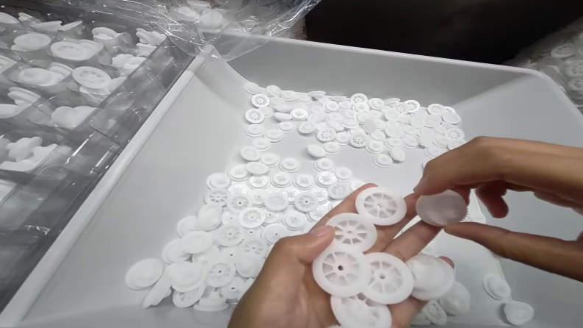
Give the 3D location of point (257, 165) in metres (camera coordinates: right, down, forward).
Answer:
(-0.041, 0.002, 0.294)

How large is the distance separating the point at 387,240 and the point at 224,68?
0.342 metres

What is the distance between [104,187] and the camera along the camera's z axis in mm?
198

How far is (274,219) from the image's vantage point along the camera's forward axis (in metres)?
0.262

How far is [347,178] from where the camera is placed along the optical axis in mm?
296

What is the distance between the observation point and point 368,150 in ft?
1.064

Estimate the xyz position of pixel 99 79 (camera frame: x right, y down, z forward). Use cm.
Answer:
(-18.3, -10.8, 22.3)

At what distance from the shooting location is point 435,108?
366 millimetres

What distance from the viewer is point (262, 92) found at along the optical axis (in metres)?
0.360

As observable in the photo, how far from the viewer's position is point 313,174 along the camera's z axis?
298 mm

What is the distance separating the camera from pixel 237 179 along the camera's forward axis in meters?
0.288

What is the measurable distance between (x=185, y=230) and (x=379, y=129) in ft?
0.971

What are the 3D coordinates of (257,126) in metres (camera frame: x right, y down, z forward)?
(-0.047, -0.070, 0.328)

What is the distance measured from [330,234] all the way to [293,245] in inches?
0.82

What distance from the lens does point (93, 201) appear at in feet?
0.627
